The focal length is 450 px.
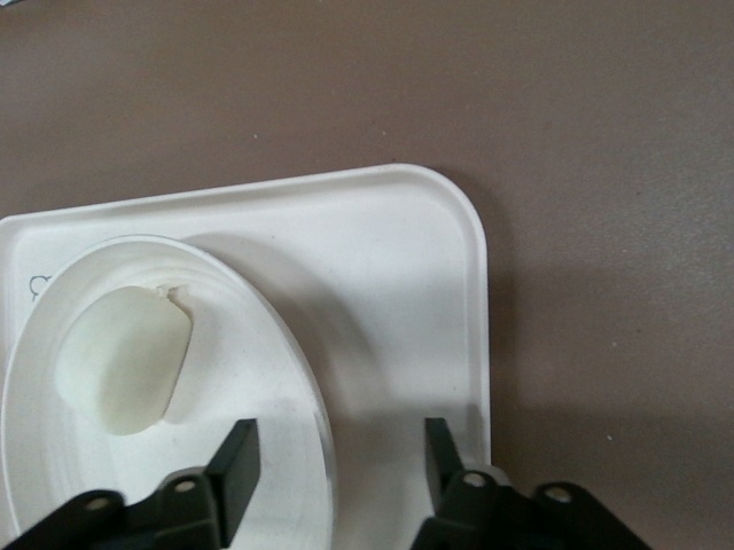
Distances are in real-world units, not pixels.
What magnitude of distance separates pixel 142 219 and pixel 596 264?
21.0 cm

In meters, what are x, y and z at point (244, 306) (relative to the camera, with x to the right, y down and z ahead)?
(-0.056, 0.013, 0.199)

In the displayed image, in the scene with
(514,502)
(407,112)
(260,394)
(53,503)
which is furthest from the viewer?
(53,503)

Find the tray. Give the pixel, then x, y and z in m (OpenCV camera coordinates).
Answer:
(401, 298), at (0.012, 0.008, 0.170)

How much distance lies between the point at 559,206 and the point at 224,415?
16.8 centimetres

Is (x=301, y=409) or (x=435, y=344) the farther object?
(x=301, y=409)

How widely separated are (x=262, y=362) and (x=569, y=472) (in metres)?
0.128

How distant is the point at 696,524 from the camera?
13.8 cm

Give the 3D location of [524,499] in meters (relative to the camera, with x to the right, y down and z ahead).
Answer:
(0.040, 0.057, 0.113)

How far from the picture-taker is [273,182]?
18.9 centimetres

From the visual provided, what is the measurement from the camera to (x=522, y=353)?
15.8 centimetres

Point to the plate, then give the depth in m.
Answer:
(161, 460), 0.220 m

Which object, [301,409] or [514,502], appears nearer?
[514,502]

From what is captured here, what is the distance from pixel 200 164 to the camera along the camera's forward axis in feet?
0.708

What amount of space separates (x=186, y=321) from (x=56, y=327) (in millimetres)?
76

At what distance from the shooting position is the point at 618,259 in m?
0.147

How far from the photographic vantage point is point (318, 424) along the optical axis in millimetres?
174

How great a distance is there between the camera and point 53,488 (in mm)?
237

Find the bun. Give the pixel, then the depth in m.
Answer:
(125, 356), 0.181 m

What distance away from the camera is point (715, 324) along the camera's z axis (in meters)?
0.136
